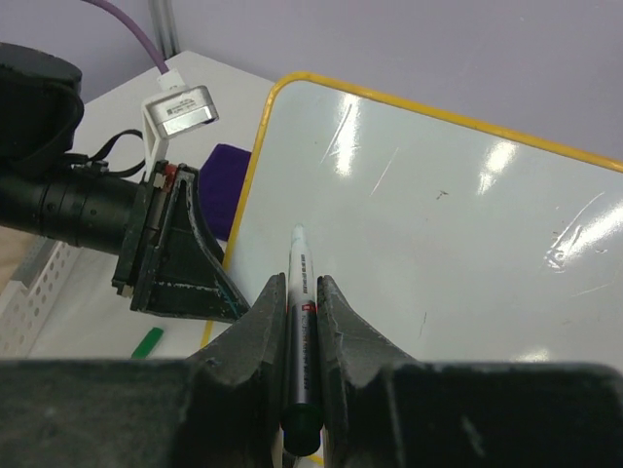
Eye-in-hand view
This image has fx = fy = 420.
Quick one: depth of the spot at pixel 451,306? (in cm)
28.1 centimetres.
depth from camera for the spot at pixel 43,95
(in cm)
24.0 centimetres.
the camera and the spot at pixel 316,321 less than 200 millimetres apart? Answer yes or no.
Yes.
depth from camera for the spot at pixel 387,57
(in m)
0.637 metres.
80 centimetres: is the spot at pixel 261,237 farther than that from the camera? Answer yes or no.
No.
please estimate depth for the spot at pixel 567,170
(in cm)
25.0 centimetres.
